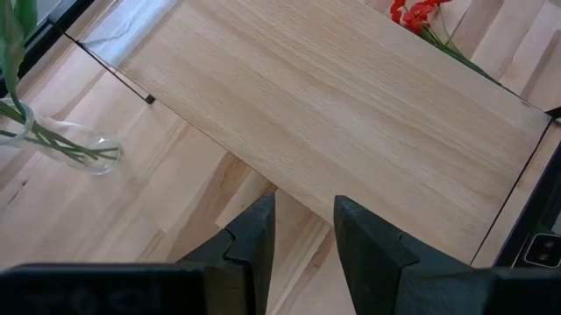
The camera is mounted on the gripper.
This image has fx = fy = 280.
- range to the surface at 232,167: 15.6 in
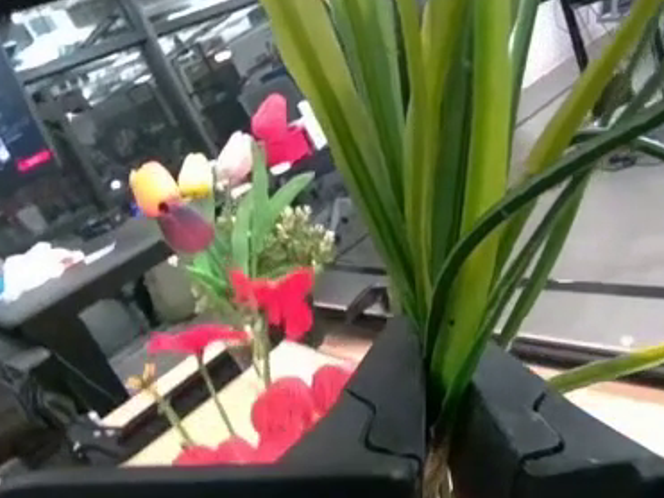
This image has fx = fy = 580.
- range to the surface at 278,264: 27.9 in
